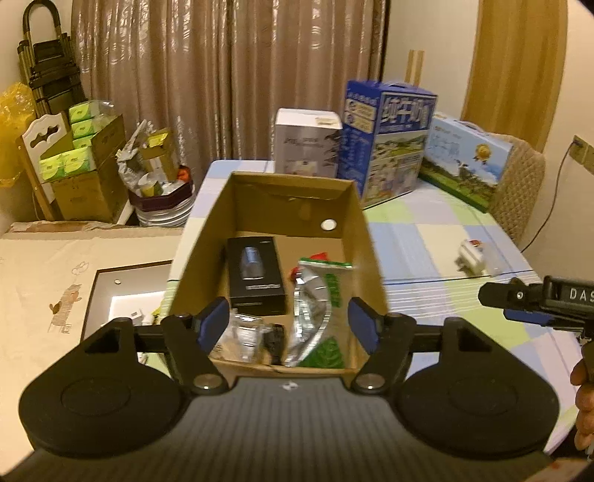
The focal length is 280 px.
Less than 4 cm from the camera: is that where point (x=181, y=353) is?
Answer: no
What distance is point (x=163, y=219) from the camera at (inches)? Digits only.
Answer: 43.0
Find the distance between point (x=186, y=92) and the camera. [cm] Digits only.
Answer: 138.4
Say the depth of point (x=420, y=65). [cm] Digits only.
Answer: 90.8
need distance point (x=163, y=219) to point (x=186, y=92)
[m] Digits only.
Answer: 0.819
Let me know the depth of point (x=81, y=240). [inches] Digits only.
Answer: 34.6
